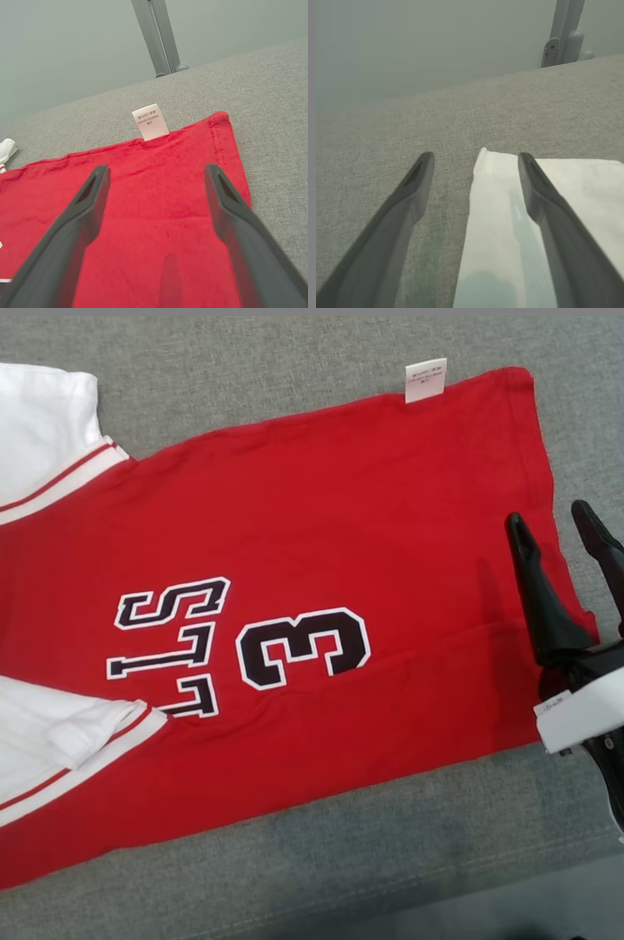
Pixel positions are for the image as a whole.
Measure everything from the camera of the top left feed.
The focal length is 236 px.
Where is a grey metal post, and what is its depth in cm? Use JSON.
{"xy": [153, 28], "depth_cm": 55.0}
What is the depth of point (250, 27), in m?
0.52
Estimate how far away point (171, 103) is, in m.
0.29
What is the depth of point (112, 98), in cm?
35.9
